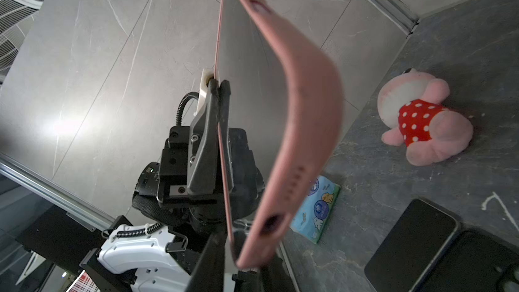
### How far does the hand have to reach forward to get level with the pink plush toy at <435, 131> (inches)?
It's 8.1 inches.

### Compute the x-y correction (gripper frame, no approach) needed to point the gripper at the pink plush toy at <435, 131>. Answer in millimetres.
Go 280 millimetres to the right and 57 millimetres down.

